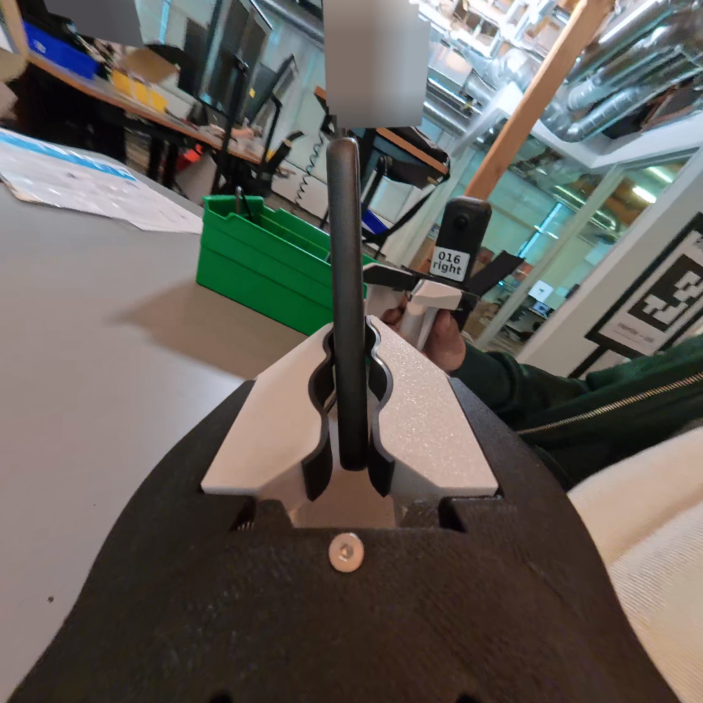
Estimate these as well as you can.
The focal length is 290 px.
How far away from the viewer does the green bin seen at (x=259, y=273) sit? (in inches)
Roughly 14 inches

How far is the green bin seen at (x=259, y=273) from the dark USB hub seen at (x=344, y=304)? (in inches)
Roughly 11 inches

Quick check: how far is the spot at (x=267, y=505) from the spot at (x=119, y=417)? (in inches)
Roughly 7 inches

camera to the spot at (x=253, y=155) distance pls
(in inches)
Roughly 138 inches

